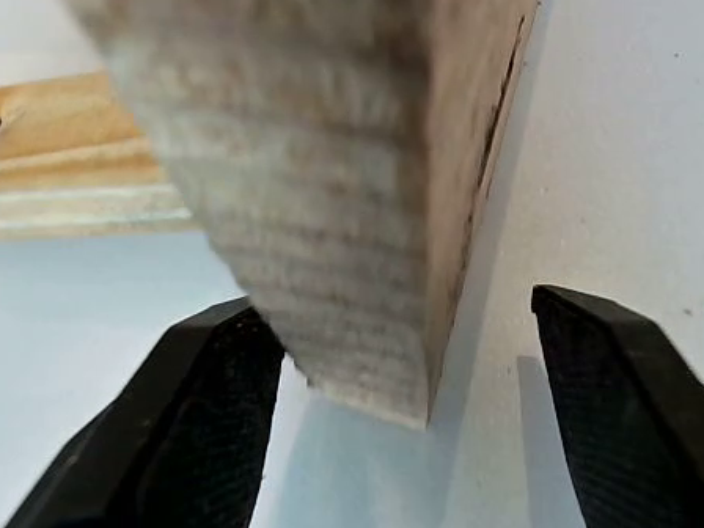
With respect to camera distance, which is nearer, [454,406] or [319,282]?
[319,282]

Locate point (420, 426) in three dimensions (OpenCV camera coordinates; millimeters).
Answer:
(15, 35, 102)

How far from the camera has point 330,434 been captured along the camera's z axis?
0.105m

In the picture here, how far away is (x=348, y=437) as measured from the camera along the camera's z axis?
0.104m

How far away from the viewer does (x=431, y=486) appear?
9.6 cm

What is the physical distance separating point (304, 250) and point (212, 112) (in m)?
0.020

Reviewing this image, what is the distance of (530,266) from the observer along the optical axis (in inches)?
4.61

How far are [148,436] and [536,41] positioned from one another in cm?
16.1

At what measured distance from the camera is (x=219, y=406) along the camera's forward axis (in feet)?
0.231

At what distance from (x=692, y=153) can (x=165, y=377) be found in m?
0.136

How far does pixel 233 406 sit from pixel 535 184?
0.323 feet

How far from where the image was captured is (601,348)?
2.68 inches

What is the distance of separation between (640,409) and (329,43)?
2.23 inches

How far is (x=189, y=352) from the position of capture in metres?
0.069

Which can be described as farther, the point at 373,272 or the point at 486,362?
the point at 486,362

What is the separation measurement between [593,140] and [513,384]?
76 millimetres

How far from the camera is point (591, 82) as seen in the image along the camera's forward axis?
0.142 meters

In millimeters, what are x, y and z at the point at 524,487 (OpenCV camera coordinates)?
(34, 45, 92)

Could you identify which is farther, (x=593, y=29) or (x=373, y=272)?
(x=593, y=29)

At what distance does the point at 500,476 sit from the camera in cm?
9.4

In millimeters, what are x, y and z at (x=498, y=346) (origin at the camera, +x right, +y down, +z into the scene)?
(34, 19, 108)

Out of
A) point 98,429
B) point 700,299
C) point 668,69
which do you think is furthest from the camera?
point 668,69

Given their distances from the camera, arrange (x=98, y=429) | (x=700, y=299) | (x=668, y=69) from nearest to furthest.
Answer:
(x=98, y=429)
(x=700, y=299)
(x=668, y=69)
